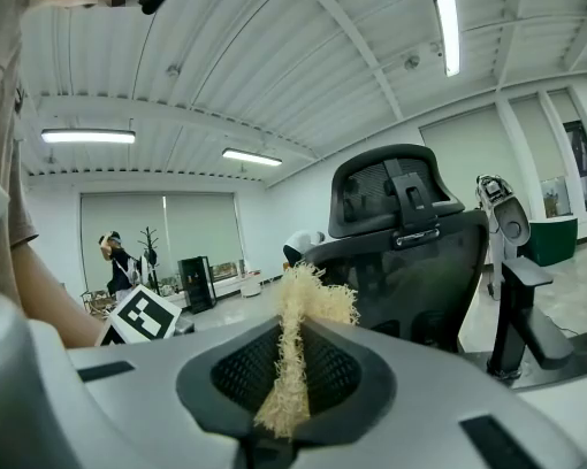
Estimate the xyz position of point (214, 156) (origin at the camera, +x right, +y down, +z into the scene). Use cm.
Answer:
(-153.1, -150.1, 303.7)

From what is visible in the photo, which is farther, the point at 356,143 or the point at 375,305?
the point at 356,143

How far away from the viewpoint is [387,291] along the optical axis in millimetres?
393

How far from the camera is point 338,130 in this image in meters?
2.896

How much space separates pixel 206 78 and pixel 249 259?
11.925 feet

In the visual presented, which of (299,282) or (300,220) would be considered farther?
(300,220)

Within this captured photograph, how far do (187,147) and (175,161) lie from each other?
0.514 meters

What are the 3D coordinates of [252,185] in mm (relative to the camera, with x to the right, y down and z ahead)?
(-1104, -1318, 4522)

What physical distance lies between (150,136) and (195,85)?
3.875 feet

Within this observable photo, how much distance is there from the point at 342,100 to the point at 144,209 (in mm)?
4046

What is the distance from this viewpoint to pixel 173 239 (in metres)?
3.183

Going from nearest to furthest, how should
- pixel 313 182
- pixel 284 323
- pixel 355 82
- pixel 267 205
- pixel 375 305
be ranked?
1. pixel 284 323
2. pixel 375 305
3. pixel 355 82
4. pixel 313 182
5. pixel 267 205

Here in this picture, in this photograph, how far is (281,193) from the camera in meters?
4.462

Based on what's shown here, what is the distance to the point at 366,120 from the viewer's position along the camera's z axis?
262.5 cm

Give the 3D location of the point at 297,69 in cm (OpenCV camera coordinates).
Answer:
(3.9, -185.7, 150.6)

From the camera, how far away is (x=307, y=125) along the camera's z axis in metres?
2.642

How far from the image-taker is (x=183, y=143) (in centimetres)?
235.9

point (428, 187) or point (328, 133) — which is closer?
point (428, 187)

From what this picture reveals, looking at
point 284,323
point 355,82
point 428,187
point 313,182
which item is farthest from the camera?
point 313,182

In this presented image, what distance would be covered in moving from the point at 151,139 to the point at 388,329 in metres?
3.374

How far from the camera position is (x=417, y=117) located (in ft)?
7.653

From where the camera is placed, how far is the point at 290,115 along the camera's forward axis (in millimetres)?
2327

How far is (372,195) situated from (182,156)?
137.77 inches
